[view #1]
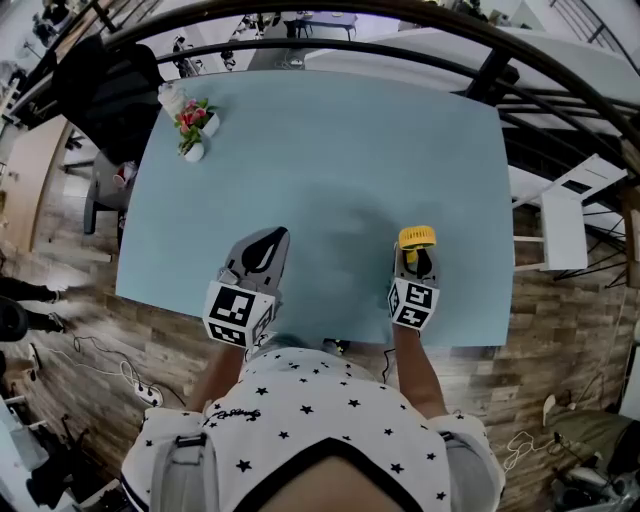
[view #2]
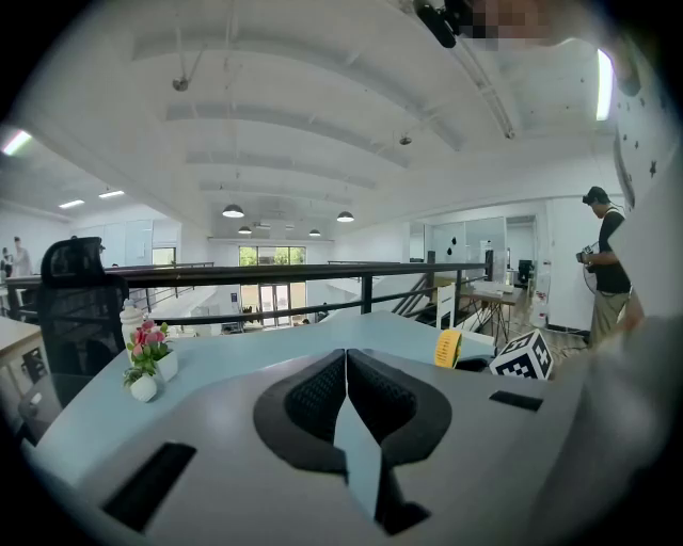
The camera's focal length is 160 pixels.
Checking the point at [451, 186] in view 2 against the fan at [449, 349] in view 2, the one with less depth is the fan at [449, 349] in view 2.
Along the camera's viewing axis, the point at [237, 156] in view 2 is two hundred ninety centimetres out.
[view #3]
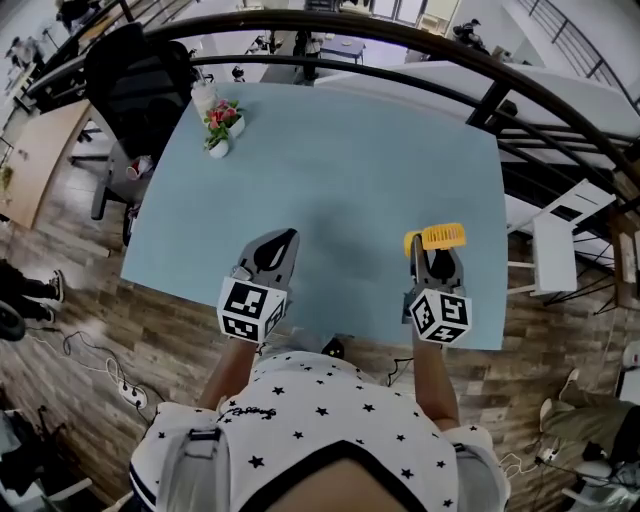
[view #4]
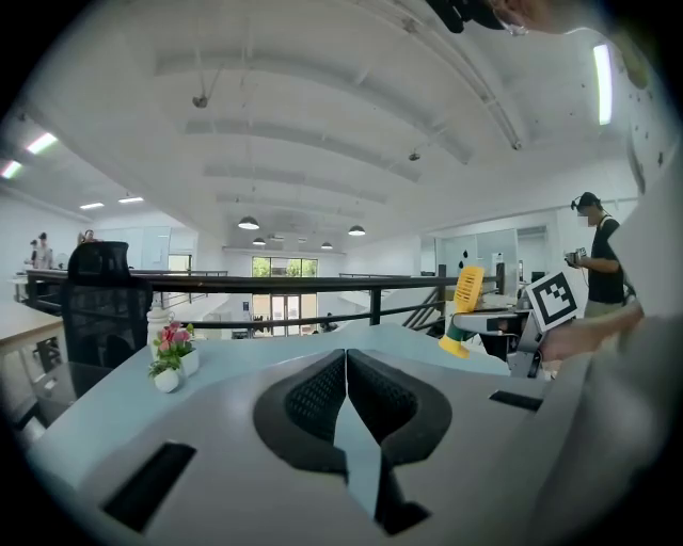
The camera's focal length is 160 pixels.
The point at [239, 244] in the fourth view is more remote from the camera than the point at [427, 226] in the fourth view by one hundred fifty-seven centimetres.
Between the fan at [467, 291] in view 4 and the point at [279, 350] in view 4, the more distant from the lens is the point at [279, 350] in view 4.
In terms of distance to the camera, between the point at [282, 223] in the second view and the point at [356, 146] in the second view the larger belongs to the point at [282, 223] in the second view.
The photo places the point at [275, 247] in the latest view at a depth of six hundred ten centimetres.
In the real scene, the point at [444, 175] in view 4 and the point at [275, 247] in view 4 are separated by six hundred fifteen centimetres, point to point.
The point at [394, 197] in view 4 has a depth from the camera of five hundred five centimetres.
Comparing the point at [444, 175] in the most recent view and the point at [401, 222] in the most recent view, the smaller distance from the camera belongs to the point at [444, 175] in the most recent view.
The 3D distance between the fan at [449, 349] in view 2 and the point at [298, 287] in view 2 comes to seven hundred twenty-one centimetres.
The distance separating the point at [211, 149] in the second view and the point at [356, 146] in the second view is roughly three hundred twenty-three centimetres.
